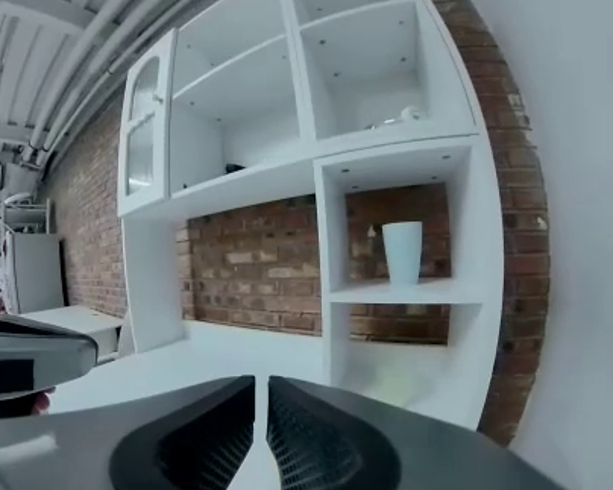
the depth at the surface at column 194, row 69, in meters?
0.687 meters
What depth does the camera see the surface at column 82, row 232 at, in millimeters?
1456 millimeters
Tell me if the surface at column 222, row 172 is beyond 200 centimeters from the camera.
no
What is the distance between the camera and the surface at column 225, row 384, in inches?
3.4 inches
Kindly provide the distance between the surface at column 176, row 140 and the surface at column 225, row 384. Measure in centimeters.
73.3 centimeters
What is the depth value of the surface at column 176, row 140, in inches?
23.7 inches
